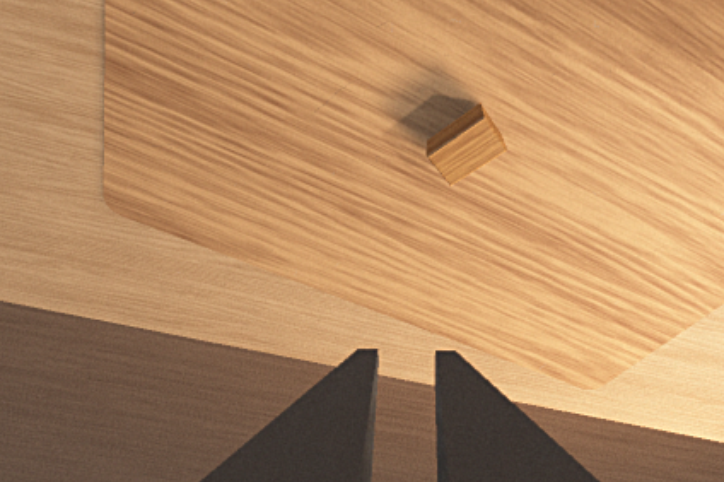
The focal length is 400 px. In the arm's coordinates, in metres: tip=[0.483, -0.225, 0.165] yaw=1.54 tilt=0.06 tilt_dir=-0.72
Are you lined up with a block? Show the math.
Block: pixel (465, 146)
Spot straight below the gripper: (424, 87)
Error right in the picture ≈ 0.033 m
Error up in the picture ≈ -0.032 m
Picture right, in the arm's axes = (cos(yaw), sin(yaw)) = (cos(1.54), sin(1.54)) = (0.031, 1.000)
Picture up, in the arm's axes = (-sin(yaw), cos(yaw)) = (-1.000, 0.031)
Move = error right × picture right + error up × picture up = 0.033 × (0.031, 1.000) + (-0.032) × (-1.000, 0.031) = (0.033, 0.032) m
New position = tip + move = (0.483, -0.225) + (0.033, 0.032) = (0.516, -0.193) m
Length of the move = √(0.033² + 0.032²) = 0.046 m
Lined up (within 0.02 m)? 0.046 ≥ 0.02, so no
